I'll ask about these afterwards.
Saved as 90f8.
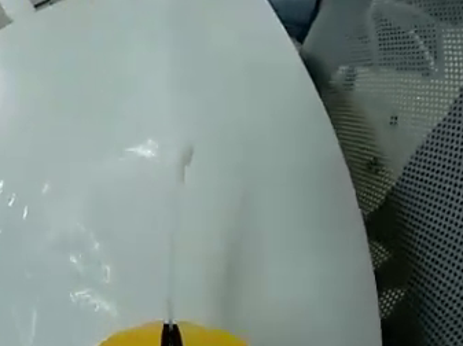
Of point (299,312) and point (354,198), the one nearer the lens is point (299,312).
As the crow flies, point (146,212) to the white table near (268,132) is 10.7cm.
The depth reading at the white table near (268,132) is 22.0cm.
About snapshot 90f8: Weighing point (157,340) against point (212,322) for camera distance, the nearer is point (157,340).
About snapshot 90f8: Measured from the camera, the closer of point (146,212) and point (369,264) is point (369,264).
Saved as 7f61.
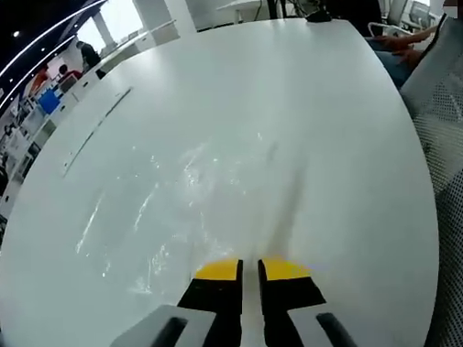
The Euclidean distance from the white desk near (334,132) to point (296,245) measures 12.1cm.
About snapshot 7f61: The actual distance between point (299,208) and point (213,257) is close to 7.8cm.
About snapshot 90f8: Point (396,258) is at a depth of 16.4cm.
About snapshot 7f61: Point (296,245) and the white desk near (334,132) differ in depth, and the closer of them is point (296,245).
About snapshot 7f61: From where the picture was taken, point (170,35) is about 308.0cm away.
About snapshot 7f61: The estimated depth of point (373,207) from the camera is 12.3cm.
